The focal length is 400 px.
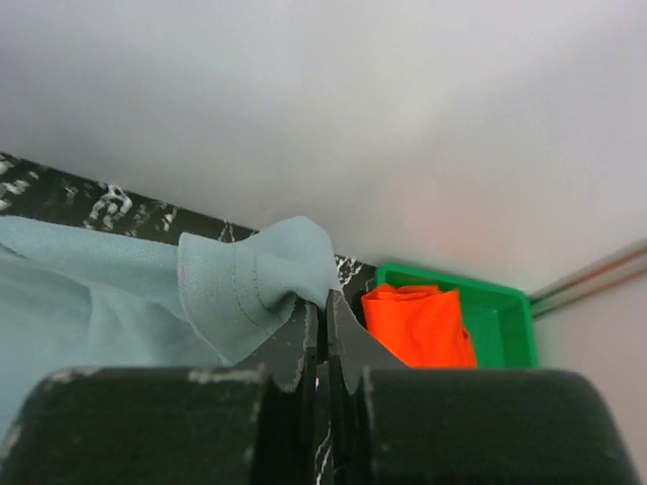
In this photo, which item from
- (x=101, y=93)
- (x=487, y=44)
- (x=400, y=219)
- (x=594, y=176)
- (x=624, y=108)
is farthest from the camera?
(x=400, y=219)

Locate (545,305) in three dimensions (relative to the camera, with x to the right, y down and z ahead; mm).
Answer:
(327, 88, 589)

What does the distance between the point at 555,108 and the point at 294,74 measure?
22.6 cm

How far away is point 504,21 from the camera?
280mm

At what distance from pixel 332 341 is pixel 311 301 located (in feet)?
0.110

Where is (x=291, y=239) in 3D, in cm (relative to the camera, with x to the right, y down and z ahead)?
(-1.6, -0.3, 17.7)

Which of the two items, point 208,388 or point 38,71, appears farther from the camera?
point 38,71

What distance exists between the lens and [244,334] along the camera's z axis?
6.56 inches

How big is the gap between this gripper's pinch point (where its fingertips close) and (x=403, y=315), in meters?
0.380

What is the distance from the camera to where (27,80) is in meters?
0.426

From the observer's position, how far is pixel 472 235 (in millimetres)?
513

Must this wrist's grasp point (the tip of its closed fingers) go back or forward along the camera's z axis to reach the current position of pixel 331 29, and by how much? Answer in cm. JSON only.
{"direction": "forward", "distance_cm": 16.2}

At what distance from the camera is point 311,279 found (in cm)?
15.1

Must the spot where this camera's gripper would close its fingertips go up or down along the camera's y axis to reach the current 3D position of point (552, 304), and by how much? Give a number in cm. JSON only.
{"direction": "down", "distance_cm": 6.6}

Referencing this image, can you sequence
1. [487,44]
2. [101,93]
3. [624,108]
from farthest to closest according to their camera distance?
[101,93] → [624,108] → [487,44]

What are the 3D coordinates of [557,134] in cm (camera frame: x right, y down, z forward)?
(20.7, -10.1, 35.4)

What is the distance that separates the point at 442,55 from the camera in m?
0.311

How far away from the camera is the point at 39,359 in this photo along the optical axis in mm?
231

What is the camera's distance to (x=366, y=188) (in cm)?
47.3

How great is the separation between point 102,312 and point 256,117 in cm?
25.7

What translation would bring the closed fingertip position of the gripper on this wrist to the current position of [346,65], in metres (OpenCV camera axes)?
(0.018, -0.174, 0.186)

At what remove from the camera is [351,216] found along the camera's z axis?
0.529m

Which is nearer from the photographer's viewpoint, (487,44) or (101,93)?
(487,44)

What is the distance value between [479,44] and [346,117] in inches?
5.26

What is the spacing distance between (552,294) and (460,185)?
270mm

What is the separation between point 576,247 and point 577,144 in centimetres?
18.3

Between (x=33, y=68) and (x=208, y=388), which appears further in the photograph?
(x=33, y=68)
